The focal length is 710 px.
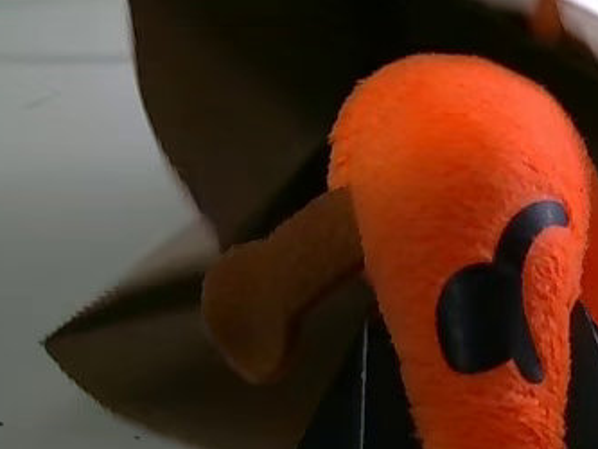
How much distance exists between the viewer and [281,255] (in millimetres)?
92

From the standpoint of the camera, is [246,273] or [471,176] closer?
[471,176]

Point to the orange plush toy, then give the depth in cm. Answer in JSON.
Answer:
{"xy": [478, 277], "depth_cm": 6.5}

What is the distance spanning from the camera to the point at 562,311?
2.67 inches

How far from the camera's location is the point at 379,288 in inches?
2.84

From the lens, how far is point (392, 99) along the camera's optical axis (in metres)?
0.081

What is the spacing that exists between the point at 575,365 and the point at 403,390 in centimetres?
1.8

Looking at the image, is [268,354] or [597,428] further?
[268,354]

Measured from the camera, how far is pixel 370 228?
0.075 meters

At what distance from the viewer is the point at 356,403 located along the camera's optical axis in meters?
0.068

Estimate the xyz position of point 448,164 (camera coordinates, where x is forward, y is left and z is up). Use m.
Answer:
(0.072, -0.015, 0.006)

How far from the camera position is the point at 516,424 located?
2.36 inches

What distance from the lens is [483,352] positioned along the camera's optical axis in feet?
0.206

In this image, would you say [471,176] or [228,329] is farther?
[228,329]

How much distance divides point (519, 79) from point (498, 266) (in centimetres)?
2.9

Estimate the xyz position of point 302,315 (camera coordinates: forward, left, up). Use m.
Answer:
(0.094, -0.001, -0.012)
